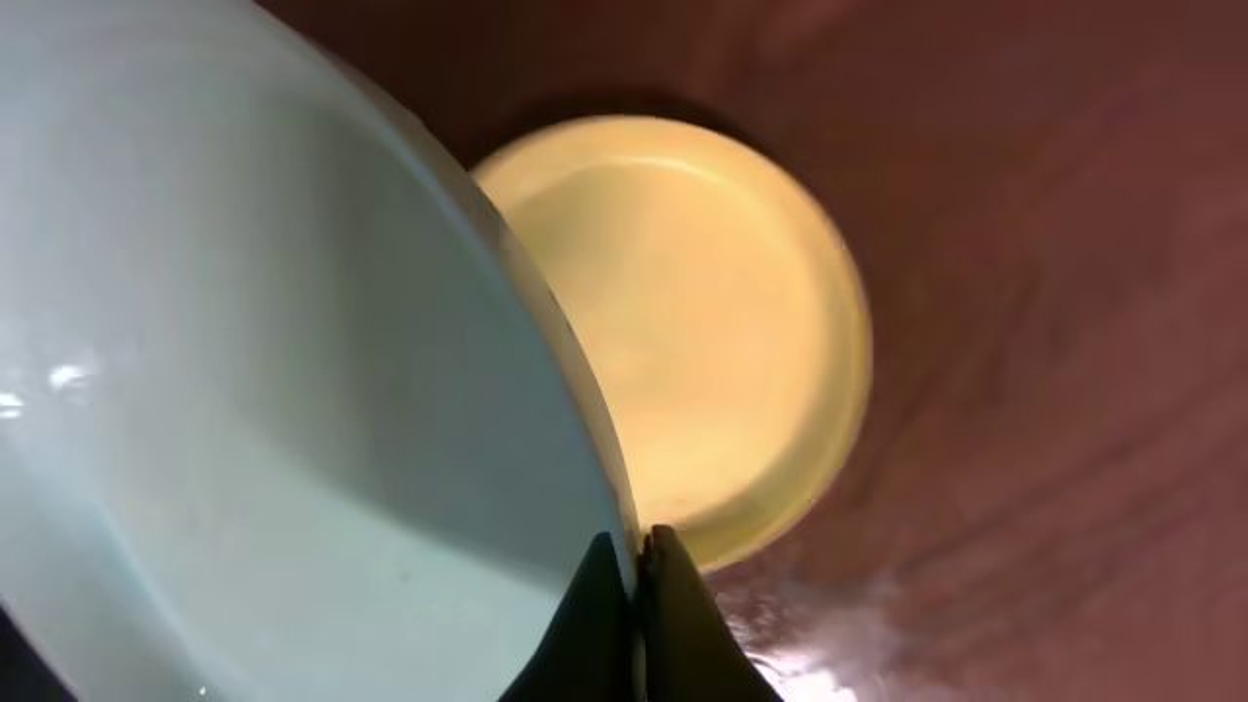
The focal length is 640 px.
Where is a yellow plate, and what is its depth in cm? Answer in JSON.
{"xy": [683, 242], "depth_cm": 26.9}
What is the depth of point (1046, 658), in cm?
28.3
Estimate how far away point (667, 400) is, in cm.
27.5
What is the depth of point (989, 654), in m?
0.283
